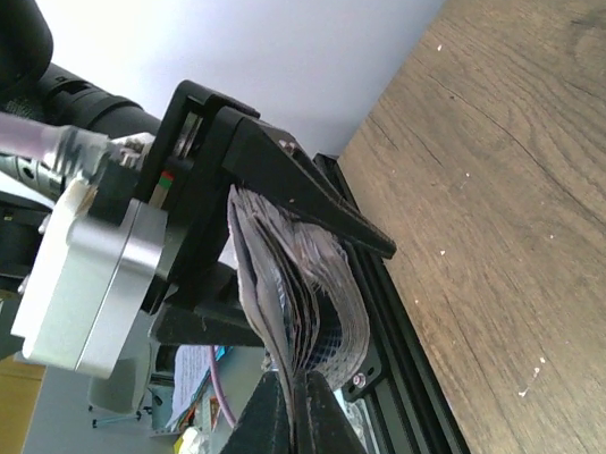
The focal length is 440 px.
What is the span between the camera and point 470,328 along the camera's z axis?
0.381 m

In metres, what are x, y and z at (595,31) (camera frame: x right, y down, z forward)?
(0.233, -0.156, 0.363)

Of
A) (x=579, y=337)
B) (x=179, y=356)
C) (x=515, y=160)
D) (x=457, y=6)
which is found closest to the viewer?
(x=579, y=337)

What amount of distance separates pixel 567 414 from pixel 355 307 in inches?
9.62

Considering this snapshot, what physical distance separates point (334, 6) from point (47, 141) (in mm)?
579

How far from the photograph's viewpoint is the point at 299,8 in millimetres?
598

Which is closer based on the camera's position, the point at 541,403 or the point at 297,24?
the point at 541,403

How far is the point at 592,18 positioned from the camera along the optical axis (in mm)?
369

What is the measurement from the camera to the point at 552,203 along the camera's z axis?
0.350 meters

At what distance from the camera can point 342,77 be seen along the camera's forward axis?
0.671 m

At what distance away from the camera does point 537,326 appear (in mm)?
330

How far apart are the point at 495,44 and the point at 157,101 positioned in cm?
44.7

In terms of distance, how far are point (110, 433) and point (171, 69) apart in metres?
2.803

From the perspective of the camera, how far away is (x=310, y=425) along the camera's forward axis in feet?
0.232

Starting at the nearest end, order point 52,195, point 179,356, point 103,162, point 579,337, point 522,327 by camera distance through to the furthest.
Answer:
point 103,162, point 52,195, point 579,337, point 522,327, point 179,356

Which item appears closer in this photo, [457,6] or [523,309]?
[523,309]

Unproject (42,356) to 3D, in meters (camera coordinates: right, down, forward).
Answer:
(-0.067, 0.034, 0.110)

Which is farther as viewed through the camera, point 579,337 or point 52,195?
point 579,337

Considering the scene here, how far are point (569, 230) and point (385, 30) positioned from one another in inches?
16.68

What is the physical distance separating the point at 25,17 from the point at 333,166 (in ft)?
1.836

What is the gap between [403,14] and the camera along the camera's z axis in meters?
0.628

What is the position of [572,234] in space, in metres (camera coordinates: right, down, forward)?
(0.197, 0.005, 0.329)

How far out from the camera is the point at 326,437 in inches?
2.59
